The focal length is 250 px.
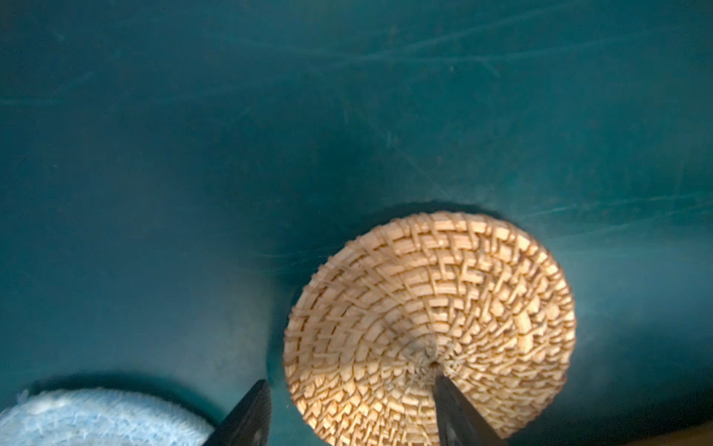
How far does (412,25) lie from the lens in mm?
61

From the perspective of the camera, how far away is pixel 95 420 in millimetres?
98

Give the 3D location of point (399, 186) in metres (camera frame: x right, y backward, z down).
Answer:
(0.014, -0.074, -0.016)

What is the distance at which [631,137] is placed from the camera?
7.1 cm

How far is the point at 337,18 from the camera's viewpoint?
0.06 m

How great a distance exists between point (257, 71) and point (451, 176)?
0.194 ft

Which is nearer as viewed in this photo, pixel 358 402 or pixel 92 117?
pixel 92 117

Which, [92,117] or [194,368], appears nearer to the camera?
[92,117]

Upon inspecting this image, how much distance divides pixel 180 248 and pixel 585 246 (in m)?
0.13

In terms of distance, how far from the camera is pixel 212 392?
100mm

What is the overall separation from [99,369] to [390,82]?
0.453 feet

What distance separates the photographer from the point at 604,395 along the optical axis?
0.11 metres

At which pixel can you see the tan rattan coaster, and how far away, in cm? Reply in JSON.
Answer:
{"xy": [444, 301], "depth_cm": 8.4}

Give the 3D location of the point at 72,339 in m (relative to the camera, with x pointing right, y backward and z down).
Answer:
(-0.101, -0.089, 0.031)

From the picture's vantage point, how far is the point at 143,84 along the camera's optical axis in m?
0.06

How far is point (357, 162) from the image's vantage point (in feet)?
0.24

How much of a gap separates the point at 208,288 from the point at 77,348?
0.06 m

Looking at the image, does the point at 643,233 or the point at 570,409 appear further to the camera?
the point at 570,409
